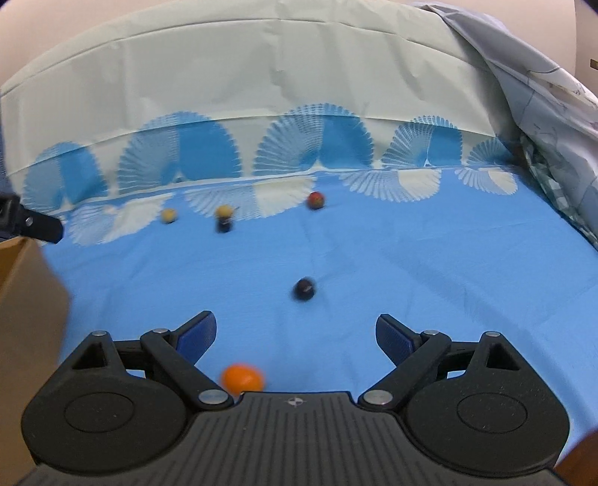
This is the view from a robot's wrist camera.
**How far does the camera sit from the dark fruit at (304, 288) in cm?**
33 cm

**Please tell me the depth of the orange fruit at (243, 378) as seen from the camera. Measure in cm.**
23 cm

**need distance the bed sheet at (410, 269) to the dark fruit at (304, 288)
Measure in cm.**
16 cm

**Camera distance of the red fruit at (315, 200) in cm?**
48 cm

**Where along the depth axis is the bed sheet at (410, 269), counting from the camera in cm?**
37 cm

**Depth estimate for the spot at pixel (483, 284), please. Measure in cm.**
34 cm

